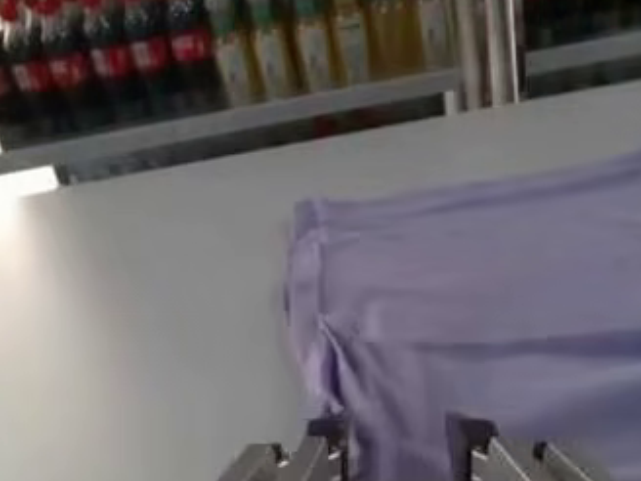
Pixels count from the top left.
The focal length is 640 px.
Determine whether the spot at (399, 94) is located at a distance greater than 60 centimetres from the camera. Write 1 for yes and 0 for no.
1

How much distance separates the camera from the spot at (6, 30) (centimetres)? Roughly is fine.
approx. 117 centimetres

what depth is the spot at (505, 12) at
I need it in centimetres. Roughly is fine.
approx. 103 centimetres

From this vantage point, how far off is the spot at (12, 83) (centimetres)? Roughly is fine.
approx. 118 centimetres

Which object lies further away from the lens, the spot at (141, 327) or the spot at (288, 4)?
the spot at (288, 4)

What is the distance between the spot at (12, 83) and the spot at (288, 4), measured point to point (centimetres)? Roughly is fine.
approx. 51 centimetres

